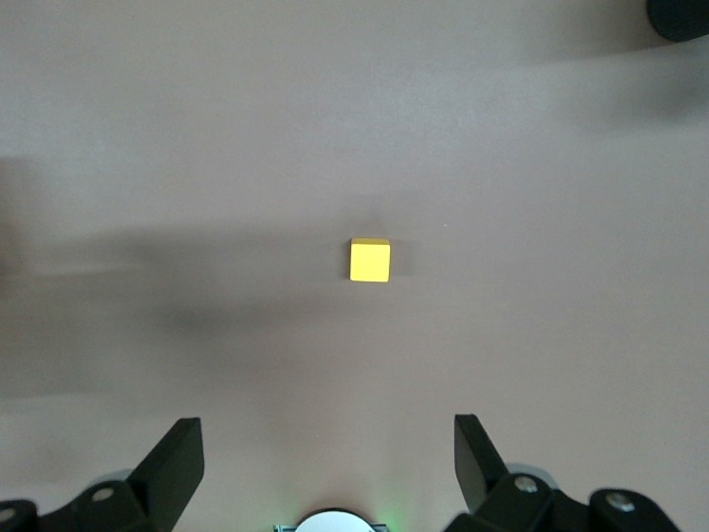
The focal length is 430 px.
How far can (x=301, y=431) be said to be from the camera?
664mm

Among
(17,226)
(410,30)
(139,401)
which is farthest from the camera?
(139,401)

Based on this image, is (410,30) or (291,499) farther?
(291,499)

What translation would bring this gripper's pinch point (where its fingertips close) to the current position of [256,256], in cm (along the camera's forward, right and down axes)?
(43.4, -13.0, -7.5)

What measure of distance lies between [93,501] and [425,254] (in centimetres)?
52.6

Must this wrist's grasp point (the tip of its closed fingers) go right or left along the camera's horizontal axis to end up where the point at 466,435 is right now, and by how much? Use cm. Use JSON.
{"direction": "right", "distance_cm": 4.6}

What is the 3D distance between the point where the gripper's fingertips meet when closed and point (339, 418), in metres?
0.524

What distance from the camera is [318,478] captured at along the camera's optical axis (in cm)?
68.4

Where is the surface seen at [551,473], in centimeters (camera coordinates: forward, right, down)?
(68.1, 31.1, 33.0)

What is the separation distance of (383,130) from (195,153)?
0.820 ft

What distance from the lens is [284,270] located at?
60.3 cm

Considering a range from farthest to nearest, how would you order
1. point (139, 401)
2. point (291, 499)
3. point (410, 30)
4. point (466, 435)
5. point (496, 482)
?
point (291, 499), point (139, 401), point (410, 30), point (466, 435), point (496, 482)

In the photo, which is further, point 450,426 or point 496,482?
point 450,426

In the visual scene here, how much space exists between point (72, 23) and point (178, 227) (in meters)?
0.276

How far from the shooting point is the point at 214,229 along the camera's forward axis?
58.9cm

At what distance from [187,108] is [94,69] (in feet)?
0.405

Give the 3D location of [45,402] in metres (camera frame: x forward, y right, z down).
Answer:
(0.653, -0.479, 0.208)

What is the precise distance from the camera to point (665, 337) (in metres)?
0.624

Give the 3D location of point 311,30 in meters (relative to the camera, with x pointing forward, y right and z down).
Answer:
(0.529, -0.056, -0.295)

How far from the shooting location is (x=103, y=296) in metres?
0.612

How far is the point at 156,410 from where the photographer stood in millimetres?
656

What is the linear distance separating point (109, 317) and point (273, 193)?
0.999 ft

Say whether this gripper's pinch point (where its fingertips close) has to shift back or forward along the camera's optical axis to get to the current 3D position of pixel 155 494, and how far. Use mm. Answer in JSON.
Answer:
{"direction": "back", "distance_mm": 48}

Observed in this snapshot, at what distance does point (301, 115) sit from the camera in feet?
1.815

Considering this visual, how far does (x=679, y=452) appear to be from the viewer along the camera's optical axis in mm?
671

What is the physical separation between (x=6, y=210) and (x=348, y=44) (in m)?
0.512

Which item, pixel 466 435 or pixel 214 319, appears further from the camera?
pixel 214 319
